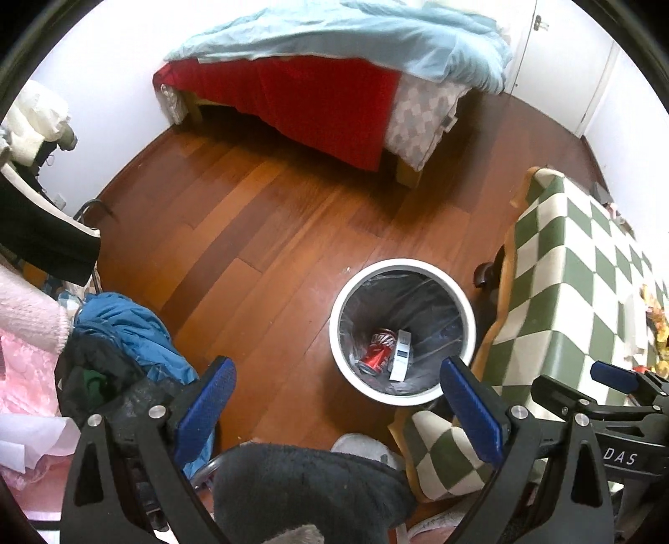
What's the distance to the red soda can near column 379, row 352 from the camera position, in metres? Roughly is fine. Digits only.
0.57
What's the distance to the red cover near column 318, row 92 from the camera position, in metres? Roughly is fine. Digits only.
0.65
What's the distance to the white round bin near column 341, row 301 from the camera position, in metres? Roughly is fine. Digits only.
0.42
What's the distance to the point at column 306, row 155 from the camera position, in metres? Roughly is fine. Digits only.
0.97
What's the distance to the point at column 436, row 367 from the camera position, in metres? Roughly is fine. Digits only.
0.45
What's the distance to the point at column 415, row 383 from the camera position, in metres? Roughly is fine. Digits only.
0.47
